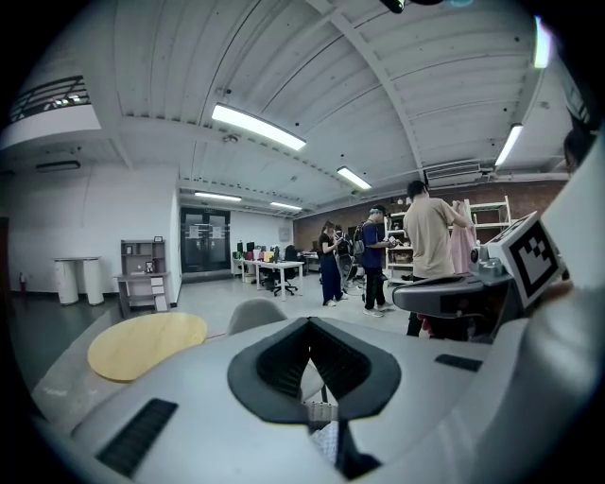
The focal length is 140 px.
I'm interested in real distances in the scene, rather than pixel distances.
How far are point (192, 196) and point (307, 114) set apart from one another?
3.682m

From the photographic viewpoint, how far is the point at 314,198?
4873 mm

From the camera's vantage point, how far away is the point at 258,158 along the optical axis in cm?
241.4

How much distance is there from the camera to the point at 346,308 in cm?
229.4

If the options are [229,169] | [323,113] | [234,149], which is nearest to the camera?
[323,113]

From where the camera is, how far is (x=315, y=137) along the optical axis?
1.950 m

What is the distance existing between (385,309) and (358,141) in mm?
2826

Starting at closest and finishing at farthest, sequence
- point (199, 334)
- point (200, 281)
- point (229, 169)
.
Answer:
point (199, 334) < point (229, 169) < point (200, 281)

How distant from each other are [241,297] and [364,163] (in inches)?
155.22

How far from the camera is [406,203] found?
289.5 cm

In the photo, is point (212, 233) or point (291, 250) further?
point (212, 233)

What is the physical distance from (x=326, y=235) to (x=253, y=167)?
212.7cm

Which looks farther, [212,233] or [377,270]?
[212,233]

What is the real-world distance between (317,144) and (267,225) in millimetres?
3654

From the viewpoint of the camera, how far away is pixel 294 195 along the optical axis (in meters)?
4.502

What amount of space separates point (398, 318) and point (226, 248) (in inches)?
199.73

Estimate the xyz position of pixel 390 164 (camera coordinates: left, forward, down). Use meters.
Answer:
(-1.880, 2.602, -1.771)

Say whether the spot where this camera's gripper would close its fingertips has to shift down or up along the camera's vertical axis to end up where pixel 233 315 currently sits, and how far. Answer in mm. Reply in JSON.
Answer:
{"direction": "down", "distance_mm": 350}

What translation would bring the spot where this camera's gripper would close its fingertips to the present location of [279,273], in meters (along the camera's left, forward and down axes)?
(0.640, 3.331, 0.642)

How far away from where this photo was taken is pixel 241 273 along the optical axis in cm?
490.1

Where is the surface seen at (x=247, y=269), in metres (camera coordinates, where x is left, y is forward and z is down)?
(1.930, 4.534, 0.815)

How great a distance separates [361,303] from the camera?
2.431 meters

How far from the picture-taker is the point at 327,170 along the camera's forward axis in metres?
3.038

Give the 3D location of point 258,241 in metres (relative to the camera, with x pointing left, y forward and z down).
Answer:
(1.709, 5.098, -0.148)

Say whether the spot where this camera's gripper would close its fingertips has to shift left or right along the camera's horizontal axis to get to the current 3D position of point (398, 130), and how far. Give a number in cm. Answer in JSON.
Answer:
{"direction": "right", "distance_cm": 142.0}

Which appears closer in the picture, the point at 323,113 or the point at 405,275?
the point at 323,113

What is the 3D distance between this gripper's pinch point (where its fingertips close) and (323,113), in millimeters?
2249
